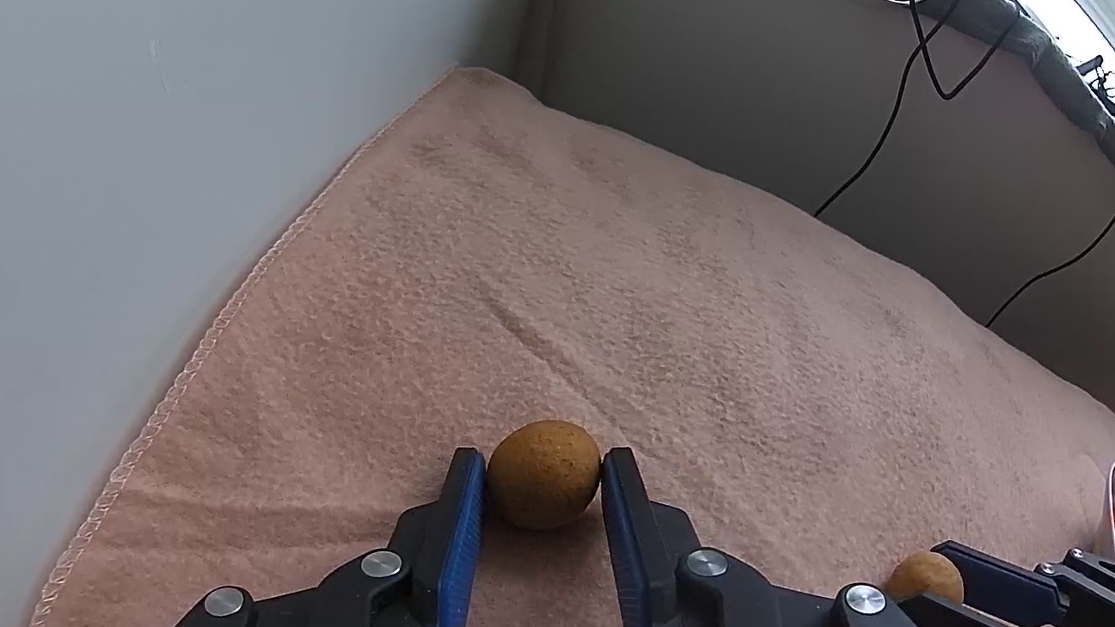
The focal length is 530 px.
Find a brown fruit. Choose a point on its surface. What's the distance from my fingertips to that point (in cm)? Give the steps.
Where the fingertips would meet: pixel (543, 467), depth ~ 13.1 cm
Brown fruit: pixel (542, 472), depth ~ 11.0 cm
Ahead = object depth - fingertip depth = 11.0 - 13.1 = -2.1 cm
Right of the fingertips ~ 0.0 cm
Down from the fingertips ~ -0.4 cm
Distance = sqrt(ahead**2 + right**2 + down**2) = sqrt((-2.1)**2 + 0.0**2 + (-0.4)**2) = 2.1 cm
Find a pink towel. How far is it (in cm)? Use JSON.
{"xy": [504, 263], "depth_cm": 17.0}
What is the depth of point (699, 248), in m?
0.203
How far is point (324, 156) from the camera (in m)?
0.152
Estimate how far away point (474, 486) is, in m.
0.107
